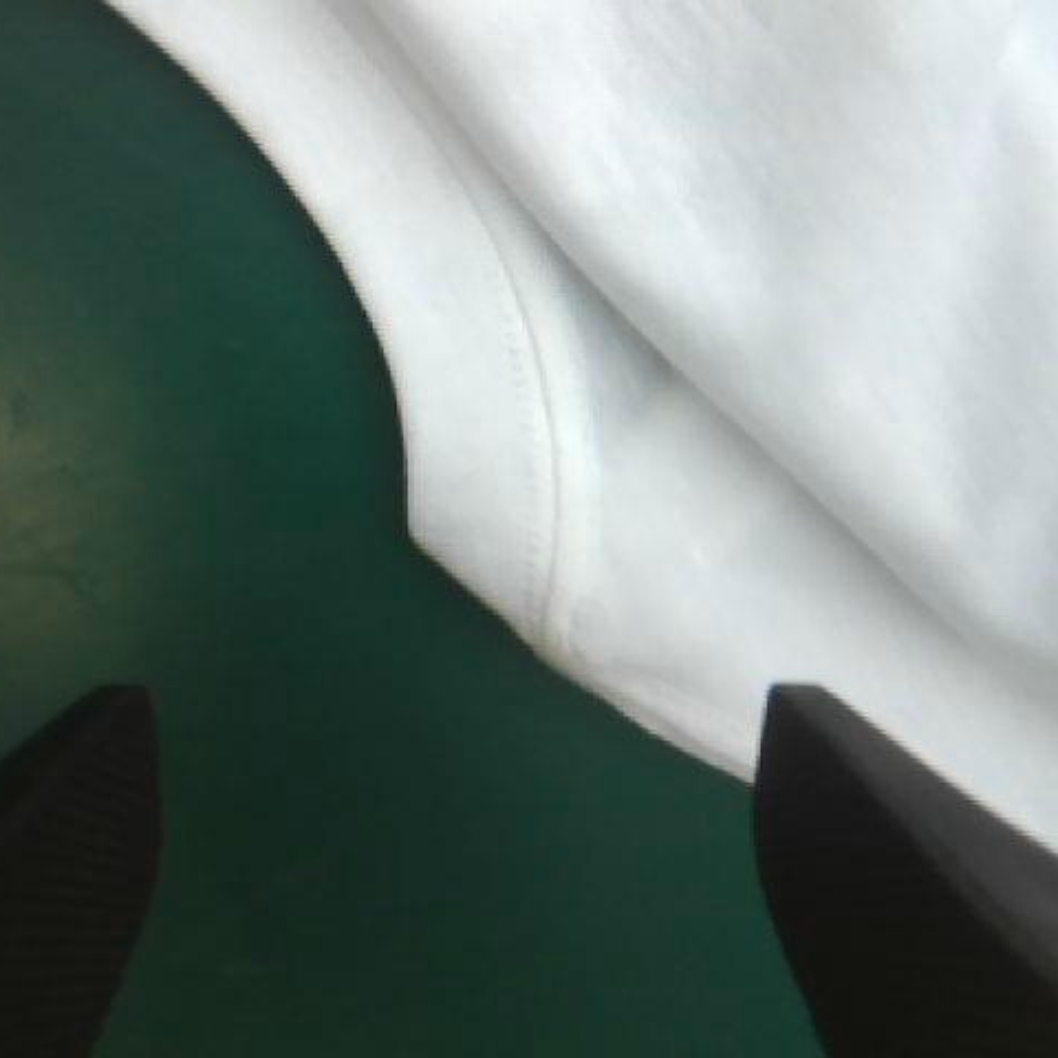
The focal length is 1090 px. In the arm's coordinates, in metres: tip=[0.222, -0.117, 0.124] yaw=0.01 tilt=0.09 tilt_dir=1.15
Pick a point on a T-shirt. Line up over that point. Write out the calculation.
T-shirt: pixel (763, 298)
Spot straight below the gripper: (450, 596)
Error right in the picture ≈ 0.044 m
Error up in the picture ≈ 0.044 m
Picture right, in the arm's axes = (cos(yaw), sin(yaw)) = (cos(0.01), sin(0.01)) = (1.000, 0.010)
Picture up, in the arm's axes = (-sin(yaw), cos(yaw)) = (-0.010, 1.000)
Move = error right × picture right + error up × picture up = 0.044 × (1.000, 0.010) + 0.044 × (-0.010, 1.000) = (0.044, 0.044) m
Target = tip + move = (0.222, -0.117) + (0.044, 0.044) = (0.266, -0.073) m
Distance to move = √(0.044² + 0.044²) = 0.062 m
Lined up already (within 0.02 m)? 0.062 ≥ 0.02, so no
